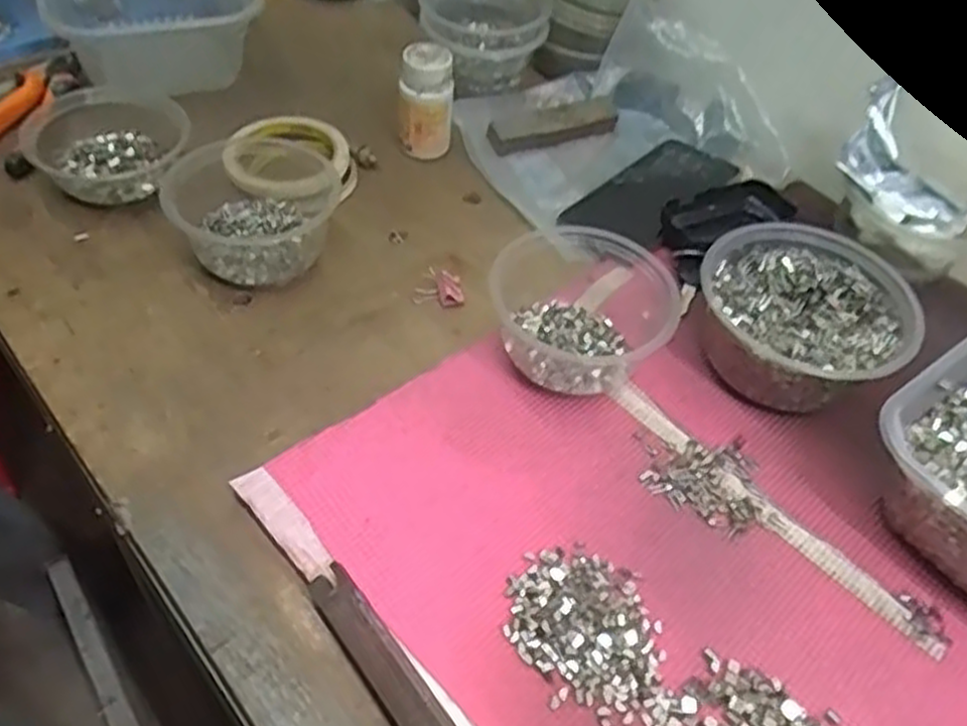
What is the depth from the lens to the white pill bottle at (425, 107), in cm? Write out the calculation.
Edges: (425, 42), (425, 160)
Physical span across the line of sight ~ 9.7 cm
Apparent span = 160 - 42 = 118 px
Focal length ~ 810 px
Distance from the camera = focal length * physical span / apparent span = 810 * 9.7 / 118 = 66.6 cm
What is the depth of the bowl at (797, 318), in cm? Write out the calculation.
Edges: (698, 318), (924, 317)
Physical span across the line of sight ~ 15.1 cm
Apparent span = sqrt((924 - 698)**2 + (318 - 317)**2) = 226 px
Distance from the camera = focal length * physical span / apparent span = 810 * 15.1 / 226 = 54.1 cm
